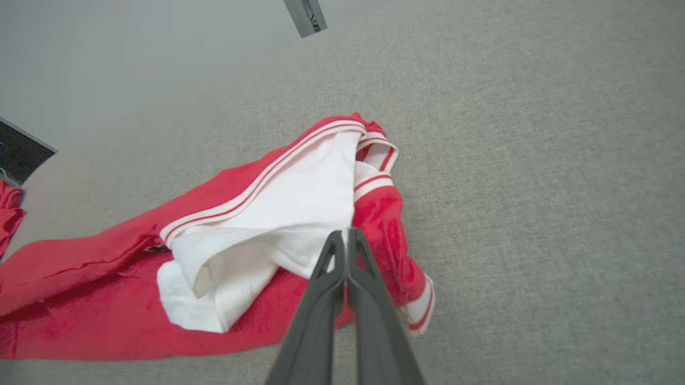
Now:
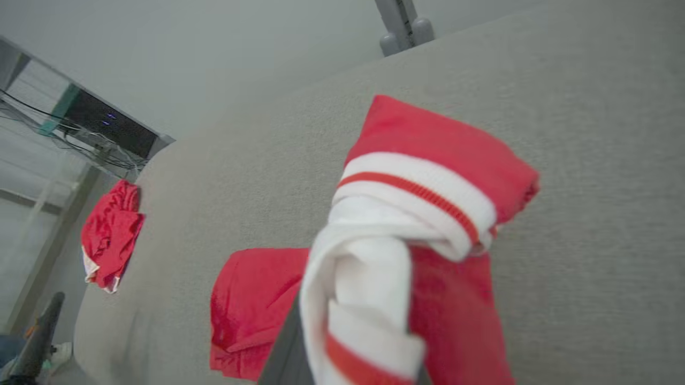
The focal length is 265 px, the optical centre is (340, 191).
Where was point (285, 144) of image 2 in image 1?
[190, 105]
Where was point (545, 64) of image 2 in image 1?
[413, 11]
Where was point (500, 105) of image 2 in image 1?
[380, 39]
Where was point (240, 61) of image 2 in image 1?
[152, 62]
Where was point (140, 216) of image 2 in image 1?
[19, 212]
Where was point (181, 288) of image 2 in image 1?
hidden
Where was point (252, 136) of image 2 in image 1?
[156, 108]
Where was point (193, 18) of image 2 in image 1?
[99, 14]
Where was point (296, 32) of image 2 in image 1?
[211, 31]
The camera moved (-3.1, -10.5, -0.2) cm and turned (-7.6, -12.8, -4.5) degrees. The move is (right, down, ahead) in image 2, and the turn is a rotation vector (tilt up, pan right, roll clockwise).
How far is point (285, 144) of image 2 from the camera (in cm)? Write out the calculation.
In image 1: (190, 105)
Lens distortion: small
Without the rotation = (190, 105) rotated by (7.6, 12.8, 4.5) degrees = (263, 65)
Shift in y = 65 - 144 = -79 px
Pixels from centre = 65 - 191 = -126 px
Depth = (focal length * move down - pixels from centre * move ahead) / shift = (265 * (-10.5) - (-126) * (-0.2)) / (-79) = (-2782.5 - 25.2) / (-79) = -2807.7 / (-79) = 35.5 cm
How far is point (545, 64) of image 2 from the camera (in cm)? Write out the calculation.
In image 1: (413, 11)
Lens distortion: small
Without the rotation = (413, 11) rotated by (7.6, 12.8, 4.5) degrees = (515, -60)
Shift in y = -60 - 64 = -124 px
Pixels from centre = -60 - 191 = -251 px
Depth = (focal length * move down - pixels from centre * move ahead) / shift = (265 * (-10.5) - (-251) * (-0.2)) / (-124) = (-2782.5 - 50.2) / (-124) = -2832.7 / (-124) = 22.8 cm
